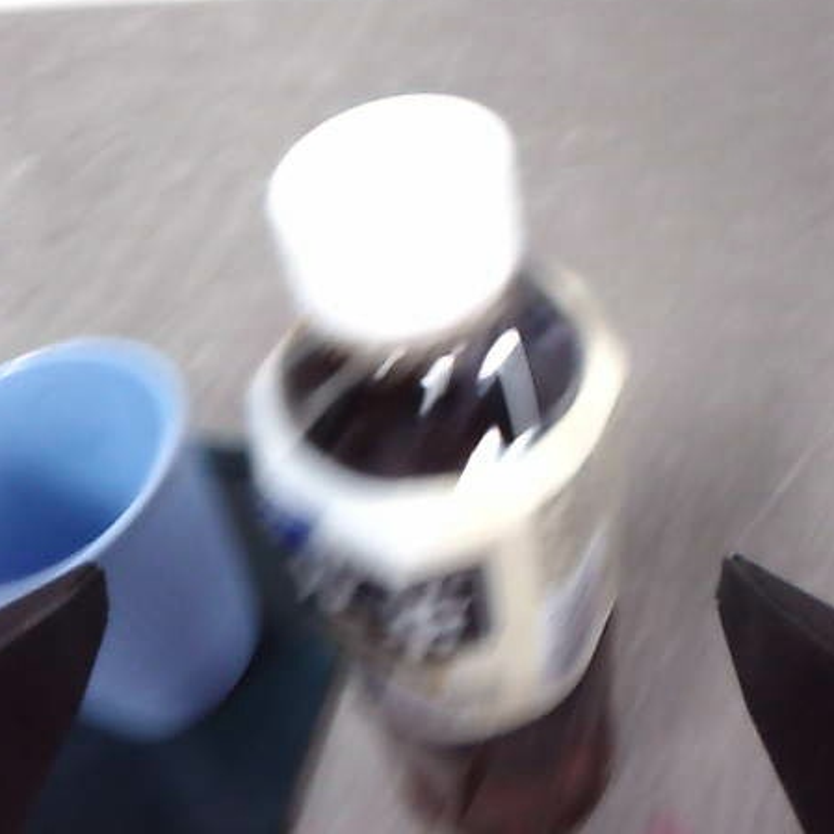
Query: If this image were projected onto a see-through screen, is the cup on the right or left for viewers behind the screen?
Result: Right
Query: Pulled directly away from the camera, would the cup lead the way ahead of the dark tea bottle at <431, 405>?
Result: Yes
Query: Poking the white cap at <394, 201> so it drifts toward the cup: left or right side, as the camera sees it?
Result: Right
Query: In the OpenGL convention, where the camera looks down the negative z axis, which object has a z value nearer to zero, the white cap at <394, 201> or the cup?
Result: The white cap
